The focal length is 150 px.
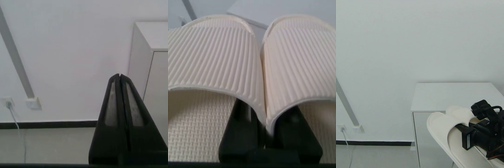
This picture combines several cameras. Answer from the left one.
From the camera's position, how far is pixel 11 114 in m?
1.086

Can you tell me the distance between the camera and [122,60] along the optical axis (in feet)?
2.505

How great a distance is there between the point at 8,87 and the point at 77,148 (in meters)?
0.563

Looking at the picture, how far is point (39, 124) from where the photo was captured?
1119 millimetres

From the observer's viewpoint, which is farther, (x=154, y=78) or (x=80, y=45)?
(x=80, y=45)

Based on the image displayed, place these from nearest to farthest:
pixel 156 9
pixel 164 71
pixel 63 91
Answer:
pixel 164 71 → pixel 156 9 → pixel 63 91

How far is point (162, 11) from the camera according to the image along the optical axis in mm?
609

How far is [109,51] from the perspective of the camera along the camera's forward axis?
0.736 m

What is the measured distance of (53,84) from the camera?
89.1 centimetres

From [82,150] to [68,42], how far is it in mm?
689

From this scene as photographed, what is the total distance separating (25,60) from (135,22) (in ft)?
1.818

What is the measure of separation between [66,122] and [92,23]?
68.6 centimetres

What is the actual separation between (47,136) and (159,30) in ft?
3.149

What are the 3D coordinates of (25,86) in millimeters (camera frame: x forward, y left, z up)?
(889, 315, -14)

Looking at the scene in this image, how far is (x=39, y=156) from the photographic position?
40.25 inches

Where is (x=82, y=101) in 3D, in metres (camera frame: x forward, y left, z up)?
(0.964, 0.007, -0.109)

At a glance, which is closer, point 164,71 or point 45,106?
point 164,71

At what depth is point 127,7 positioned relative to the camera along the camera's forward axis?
0.614 metres

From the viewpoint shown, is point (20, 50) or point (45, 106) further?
point (45, 106)

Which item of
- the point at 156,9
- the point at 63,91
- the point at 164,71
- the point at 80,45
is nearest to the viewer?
the point at 164,71

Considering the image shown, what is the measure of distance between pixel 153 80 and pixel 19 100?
800 mm

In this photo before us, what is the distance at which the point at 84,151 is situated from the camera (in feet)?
3.274

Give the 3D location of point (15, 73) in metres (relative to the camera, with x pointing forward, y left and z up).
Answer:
(0.859, 0.350, 0.052)
